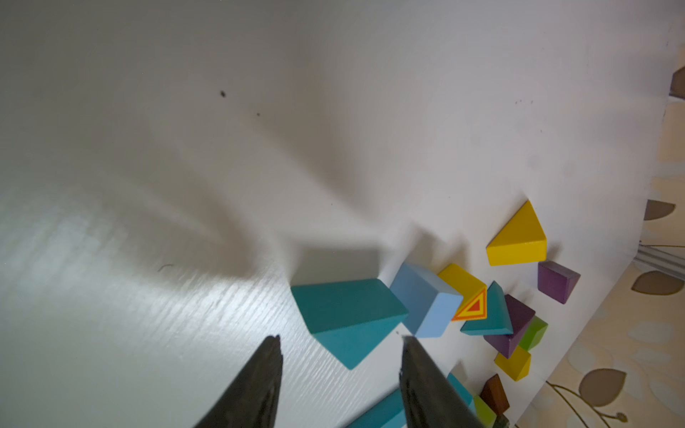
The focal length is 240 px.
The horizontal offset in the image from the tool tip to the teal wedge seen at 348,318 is 0.003 m right.
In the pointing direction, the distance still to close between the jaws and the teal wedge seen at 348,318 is 0.014 m.
